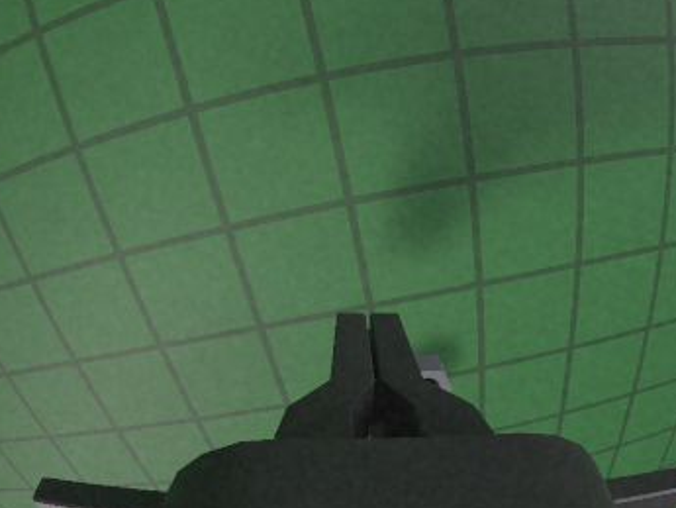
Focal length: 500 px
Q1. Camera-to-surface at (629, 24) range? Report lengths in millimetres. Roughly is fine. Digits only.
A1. 114

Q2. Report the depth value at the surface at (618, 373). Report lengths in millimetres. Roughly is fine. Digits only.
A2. 171

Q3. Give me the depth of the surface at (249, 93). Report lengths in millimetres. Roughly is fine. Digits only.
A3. 120

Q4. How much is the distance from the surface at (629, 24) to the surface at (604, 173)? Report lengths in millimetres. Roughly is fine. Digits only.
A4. 45

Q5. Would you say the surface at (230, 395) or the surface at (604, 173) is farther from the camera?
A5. surface at (230, 395)

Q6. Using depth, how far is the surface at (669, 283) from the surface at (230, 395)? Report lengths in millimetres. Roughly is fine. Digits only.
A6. 162

